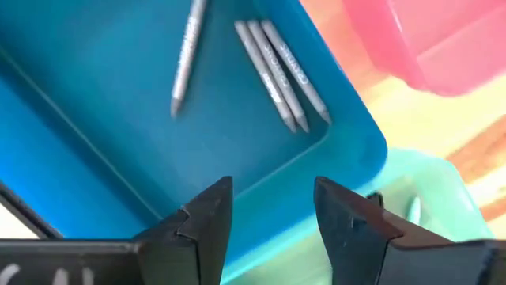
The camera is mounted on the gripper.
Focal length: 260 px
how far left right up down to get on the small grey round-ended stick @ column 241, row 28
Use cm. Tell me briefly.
2 cm to the left and 7 cm up, roughly.
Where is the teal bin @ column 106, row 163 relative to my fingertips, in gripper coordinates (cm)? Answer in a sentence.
It's 13 cm to the left, 3 cm down and 9 cm forward.
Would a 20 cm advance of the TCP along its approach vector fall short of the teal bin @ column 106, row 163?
No.
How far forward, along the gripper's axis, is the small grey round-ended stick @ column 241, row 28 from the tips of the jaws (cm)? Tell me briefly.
I'd say 10 cm.
